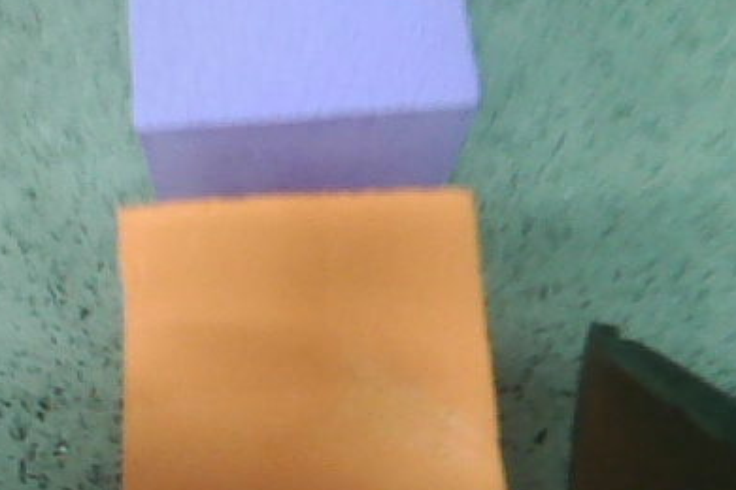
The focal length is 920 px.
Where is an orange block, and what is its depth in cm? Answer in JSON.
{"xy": [314, 457], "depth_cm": 14.0}
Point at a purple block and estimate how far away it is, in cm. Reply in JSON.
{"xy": [306, 63], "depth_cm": 16.4}
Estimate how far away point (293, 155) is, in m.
0.174
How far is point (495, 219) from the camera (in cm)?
21.5
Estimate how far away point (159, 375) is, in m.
0.146
